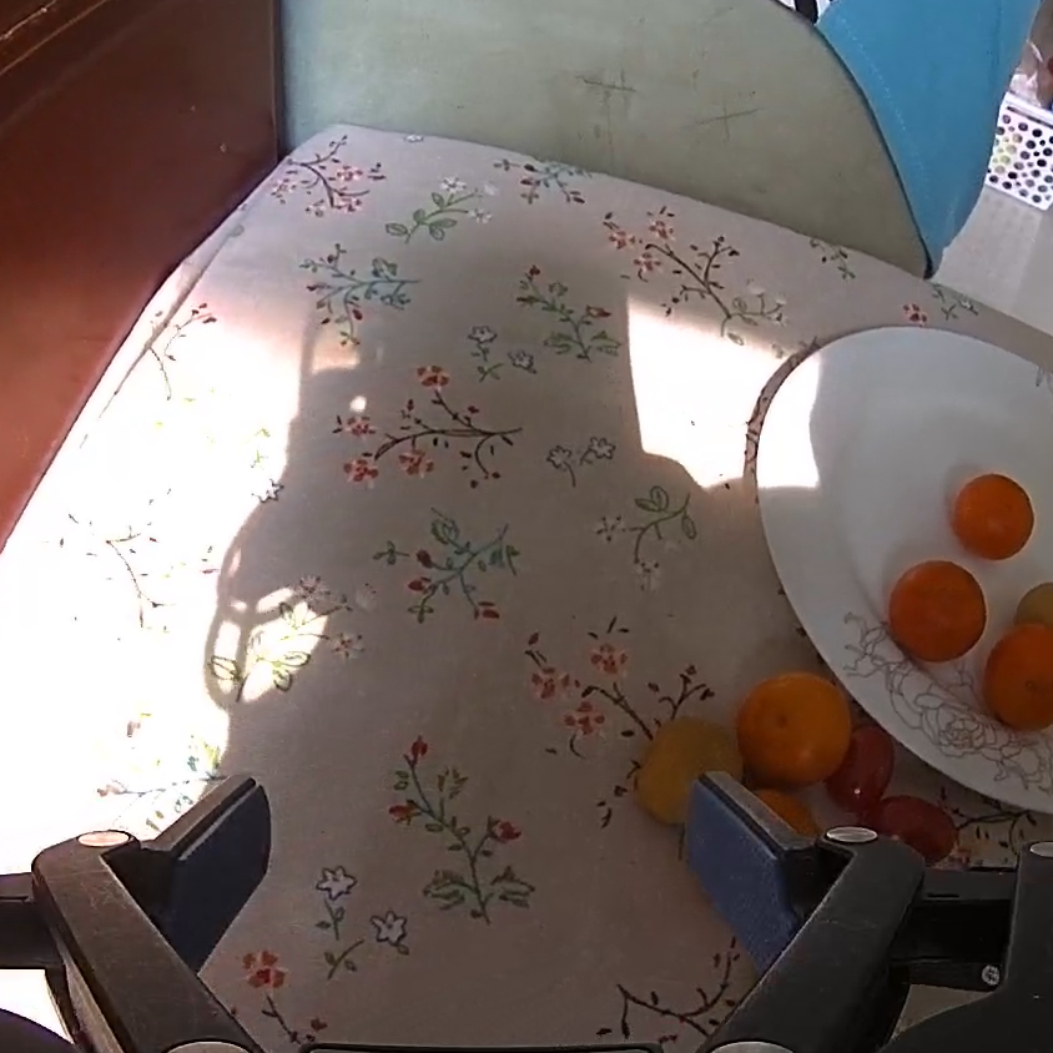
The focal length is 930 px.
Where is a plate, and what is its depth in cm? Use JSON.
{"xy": [871, 436], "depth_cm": 32.5}
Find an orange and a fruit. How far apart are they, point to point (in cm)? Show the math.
Orange: at (795, 723), depth: about 24.4 cm
Fruit: at (933, 604), depth: about 26.7 cm
Gap across the image: about 6.3 cm
Depth gap = 26.7 - 24.4 = 2.3 cm
Straight-line distance = sqrt(gap across the image^2 + depth gap^2) = sqrt(6.3^2 + 2.3^2) = 6.7 cm
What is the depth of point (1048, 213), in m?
1.12
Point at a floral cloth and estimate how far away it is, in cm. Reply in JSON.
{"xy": [393, 532], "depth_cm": 29.2}
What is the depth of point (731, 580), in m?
0.29
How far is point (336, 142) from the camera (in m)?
0.39
